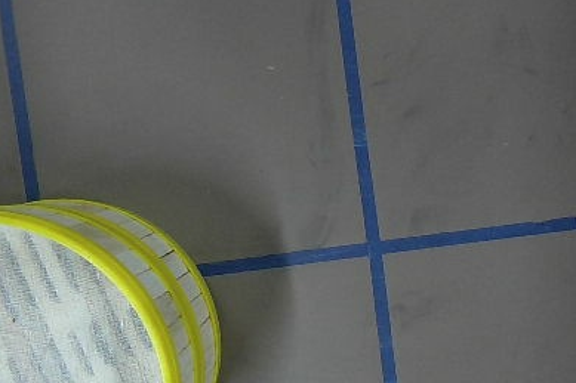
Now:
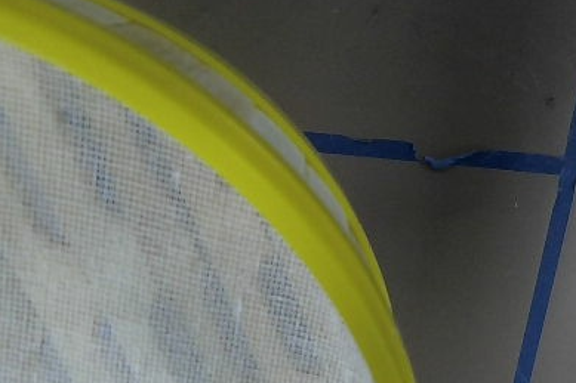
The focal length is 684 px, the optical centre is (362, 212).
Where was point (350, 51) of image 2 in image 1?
[520, 166]
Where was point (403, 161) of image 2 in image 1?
[573, 231]
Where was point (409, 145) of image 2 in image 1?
[575, 218]
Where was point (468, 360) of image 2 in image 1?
out of view
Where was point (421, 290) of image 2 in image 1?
out of view
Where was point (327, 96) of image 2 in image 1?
[513, 199]
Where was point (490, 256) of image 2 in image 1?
out of view
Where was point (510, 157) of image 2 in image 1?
out of view
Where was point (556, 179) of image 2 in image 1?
out of view
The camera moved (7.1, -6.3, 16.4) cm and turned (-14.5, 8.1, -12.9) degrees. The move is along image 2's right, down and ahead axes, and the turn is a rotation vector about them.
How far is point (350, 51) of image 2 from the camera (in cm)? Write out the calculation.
Match in image 1: (520, 166)
Lens distortion: small
Corrected for the turn = (520, 166) rotated by (14.5, -8.1, 12.9) degrees = (452, 17)
Disparity in x = 452 - 350 = 102 px
Pixels from centre = 452 - 362 = 90 px
Depth = (focal length * move right - pixels from centre * move ahead) / disparity = (684 * 7.1 - 90 * 16.4) / 102 = (4856.4 - 1476) / 102 = 3380.4 / 102 = 33.1 cm
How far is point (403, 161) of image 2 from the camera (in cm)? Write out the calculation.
Match in image 1: (573, 231)
Lens distortion: small
Corrected for the turn = (573, 231) rotated by (14.5, -8.1, 12.9) degrees = (484, 95)
Disparity in x = 484 - 403 = 81 px
Pixels from centre = 484 - 362 = 122 px
Depth = (focal length * move right - pixels from centre * move ahead) / disparity = (684 * 7.1 - 122 * 16.4) / 81 = (4856.4 - 2000.8) / 81 = 2855.6 / 81 = 35.3 cm
